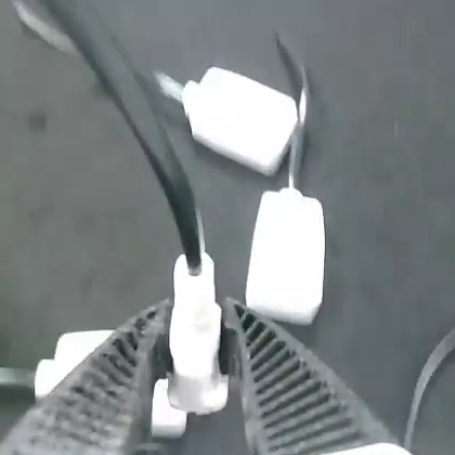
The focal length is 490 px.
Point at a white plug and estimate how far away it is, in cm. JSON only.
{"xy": [243, 118], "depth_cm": 25.2}
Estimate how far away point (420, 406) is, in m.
0.20
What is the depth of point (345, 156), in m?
0.27
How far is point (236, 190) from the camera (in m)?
0.25
